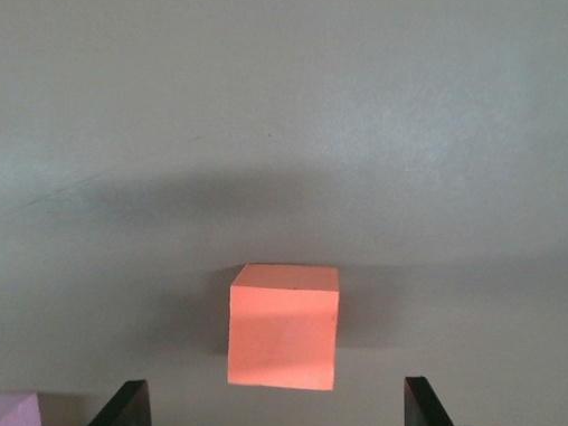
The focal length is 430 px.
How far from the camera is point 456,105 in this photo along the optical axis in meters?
0.277

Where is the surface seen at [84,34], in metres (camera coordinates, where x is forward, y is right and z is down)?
(0.292, -0.130, -0.117)

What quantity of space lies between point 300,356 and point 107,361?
0.519ft

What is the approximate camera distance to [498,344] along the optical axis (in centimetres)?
29.3

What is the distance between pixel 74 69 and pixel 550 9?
30.9 cm

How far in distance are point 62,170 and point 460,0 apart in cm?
28.5

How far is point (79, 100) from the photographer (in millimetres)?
297

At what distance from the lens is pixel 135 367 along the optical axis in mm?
318

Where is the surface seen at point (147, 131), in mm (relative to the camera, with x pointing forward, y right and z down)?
(296, -91, -54)

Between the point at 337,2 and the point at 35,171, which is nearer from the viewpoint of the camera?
the point at 337,2

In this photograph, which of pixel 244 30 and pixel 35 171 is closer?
pixel 244 30

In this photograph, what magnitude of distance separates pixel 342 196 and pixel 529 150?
0.414 feet

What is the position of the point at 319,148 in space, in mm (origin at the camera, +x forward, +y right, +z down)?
(288, 24, -43)

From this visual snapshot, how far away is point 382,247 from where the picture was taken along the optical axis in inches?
11.50

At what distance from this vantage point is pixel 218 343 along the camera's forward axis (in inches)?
12.22

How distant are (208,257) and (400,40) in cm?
19.2

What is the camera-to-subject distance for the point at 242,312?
0.247 meters

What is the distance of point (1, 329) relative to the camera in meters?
0.323

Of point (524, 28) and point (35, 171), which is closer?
point (524, 28)

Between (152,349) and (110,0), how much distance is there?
238 mm

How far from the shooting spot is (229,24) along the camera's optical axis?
0.283 meters
